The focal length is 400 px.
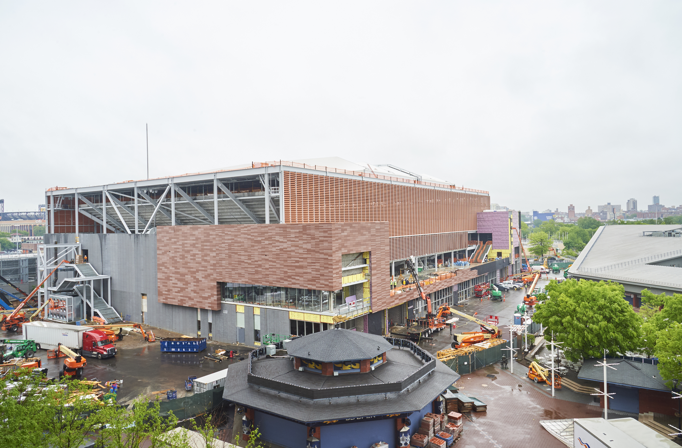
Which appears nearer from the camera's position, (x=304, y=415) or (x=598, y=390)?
(x=304, y=415)

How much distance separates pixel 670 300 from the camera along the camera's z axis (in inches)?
1319

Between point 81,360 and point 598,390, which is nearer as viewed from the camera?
point 598,390

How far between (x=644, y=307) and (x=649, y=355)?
711 inches

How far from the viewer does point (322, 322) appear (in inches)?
1494

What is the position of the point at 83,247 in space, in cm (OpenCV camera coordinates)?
(-3946, 354, 6178)

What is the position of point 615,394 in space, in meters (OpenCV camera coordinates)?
(18.31, 11.37, 26.83)

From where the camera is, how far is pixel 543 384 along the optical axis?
3209cm

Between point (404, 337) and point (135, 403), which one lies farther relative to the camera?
point (404, 337)

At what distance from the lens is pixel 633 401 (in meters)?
26.3

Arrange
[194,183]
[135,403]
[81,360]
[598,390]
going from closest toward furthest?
[135,403] < [598,390] < [81,360] < [194,183]

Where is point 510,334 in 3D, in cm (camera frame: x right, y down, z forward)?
(1681, 1103, 4006)

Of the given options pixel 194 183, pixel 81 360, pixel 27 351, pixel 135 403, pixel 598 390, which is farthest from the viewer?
pixel 194 183

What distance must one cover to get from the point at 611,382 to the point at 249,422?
75.6 ft

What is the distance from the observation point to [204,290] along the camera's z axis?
45844 millimetres

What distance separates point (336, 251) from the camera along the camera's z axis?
37.9m

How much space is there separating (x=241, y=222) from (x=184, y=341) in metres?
16.8

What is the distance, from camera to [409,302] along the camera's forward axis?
53.2m

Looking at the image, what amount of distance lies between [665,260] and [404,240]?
1644 inches

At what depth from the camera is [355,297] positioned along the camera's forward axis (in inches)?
1636

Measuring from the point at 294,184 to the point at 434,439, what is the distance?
2950cm

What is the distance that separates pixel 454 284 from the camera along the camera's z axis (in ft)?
207

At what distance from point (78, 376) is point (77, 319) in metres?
25.9
